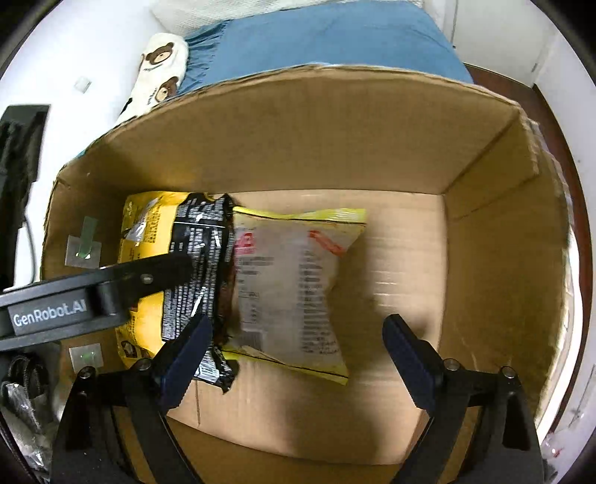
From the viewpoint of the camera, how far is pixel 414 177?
122 mm

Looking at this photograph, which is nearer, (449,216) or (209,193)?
(449,216)

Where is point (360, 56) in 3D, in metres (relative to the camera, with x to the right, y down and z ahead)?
(0.281, -0.864, 0.729)

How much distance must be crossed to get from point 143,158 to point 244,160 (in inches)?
2.71

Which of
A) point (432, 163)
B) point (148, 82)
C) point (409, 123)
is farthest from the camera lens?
point (148, 82)

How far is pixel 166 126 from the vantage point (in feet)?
0.288

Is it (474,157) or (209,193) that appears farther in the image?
(209,193)

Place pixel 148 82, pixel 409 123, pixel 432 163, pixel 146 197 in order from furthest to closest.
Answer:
pixel 148 82
pixel 146 197
pixel 432 163
pixel 409 123

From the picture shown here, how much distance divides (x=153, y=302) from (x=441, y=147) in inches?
8.22

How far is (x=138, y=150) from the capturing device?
10.6 centimetres

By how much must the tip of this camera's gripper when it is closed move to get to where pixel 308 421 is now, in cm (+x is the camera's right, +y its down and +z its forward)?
(0.9, 9.8, 2.1)

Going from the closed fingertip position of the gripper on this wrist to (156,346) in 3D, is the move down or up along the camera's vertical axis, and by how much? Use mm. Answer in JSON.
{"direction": "down", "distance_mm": 38}

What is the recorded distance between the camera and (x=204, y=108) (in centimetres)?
7.8

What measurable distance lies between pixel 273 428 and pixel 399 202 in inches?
8.08

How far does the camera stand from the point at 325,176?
139mm

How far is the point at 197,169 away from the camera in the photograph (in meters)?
0.136

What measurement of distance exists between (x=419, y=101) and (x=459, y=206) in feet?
0.248

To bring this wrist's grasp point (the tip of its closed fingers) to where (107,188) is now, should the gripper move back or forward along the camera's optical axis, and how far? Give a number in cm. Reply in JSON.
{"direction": "forward", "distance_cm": 2.7}

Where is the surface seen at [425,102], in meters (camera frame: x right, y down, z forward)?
(0.048, -0.056, 0.063)

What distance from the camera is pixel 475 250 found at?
0.319ft

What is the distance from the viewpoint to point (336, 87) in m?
0.066

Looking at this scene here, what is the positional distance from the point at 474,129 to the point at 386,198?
8.5cm

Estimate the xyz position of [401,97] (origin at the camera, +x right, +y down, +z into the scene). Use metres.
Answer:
(0.038, -0.056, 0.065)

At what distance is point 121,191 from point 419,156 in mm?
237

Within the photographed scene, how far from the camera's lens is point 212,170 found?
0.138 m

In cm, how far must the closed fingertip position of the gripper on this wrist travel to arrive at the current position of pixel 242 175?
9.6

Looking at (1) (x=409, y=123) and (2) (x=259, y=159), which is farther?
(2) (x=259, y=159)
